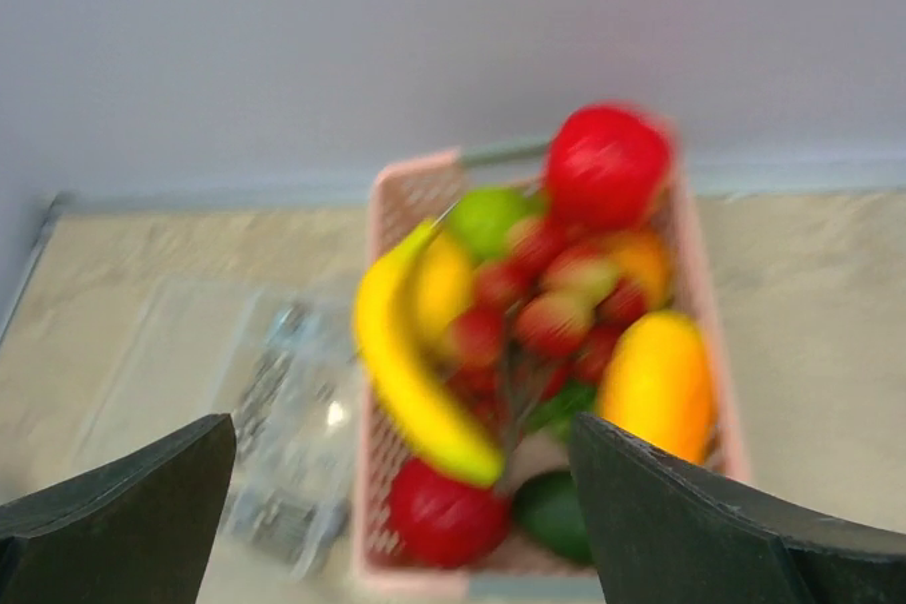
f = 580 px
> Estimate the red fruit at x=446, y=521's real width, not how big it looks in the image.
4.9 cm
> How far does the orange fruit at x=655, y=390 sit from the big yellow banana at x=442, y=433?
11.4 cm
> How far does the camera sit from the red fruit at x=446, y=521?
33.1 cm
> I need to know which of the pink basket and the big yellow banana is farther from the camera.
the pink basket
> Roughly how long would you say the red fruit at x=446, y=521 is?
7.0 cm
